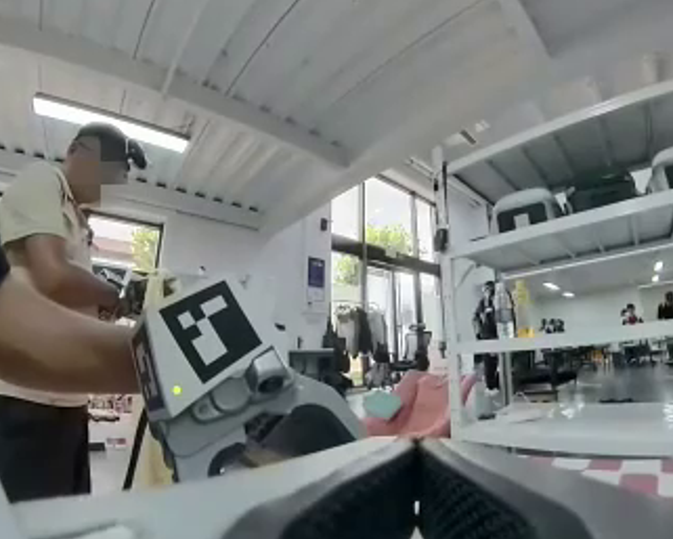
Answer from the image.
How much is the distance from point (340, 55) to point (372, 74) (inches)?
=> 11.6 inches
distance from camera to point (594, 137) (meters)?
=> 1.074 meters
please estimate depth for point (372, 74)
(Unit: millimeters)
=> 2245 millimeters
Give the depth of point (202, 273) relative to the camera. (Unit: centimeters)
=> 389.3 centimeters
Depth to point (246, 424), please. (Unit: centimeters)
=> 22.7 centimeters
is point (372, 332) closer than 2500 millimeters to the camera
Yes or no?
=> no
